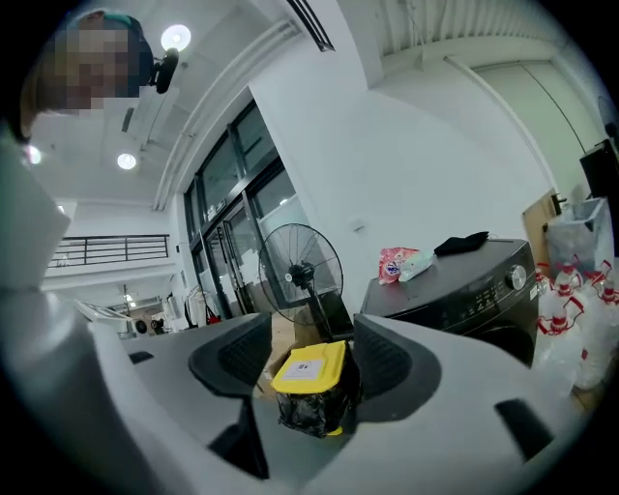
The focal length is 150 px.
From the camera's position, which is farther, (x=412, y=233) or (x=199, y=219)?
(x=199, y=219)

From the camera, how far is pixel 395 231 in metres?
1.047

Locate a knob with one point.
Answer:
(519, 277)

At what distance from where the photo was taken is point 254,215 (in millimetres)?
2063

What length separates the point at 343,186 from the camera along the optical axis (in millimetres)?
1213

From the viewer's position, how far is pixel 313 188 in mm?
1345

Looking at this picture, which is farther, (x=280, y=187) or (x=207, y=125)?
(x=207, y=125)

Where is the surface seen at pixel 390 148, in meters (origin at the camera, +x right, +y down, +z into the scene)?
(0.665, -0.811, 1.009)

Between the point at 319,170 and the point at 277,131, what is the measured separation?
0.923 metres

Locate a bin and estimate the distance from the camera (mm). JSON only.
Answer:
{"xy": [312, 371], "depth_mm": 623}

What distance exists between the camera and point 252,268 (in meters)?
2.134

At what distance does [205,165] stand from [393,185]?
13.332 ft

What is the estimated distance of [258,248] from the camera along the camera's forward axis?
6.585 ft

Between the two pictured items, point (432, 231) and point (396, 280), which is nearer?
point (396, 280)

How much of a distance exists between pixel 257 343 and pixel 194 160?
432.8cm

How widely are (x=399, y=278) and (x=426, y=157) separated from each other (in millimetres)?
1052

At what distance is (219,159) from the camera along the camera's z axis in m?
2.603

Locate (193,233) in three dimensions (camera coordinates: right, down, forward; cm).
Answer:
(-293.6, -27.9, 307.5)

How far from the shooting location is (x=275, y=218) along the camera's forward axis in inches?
75.72
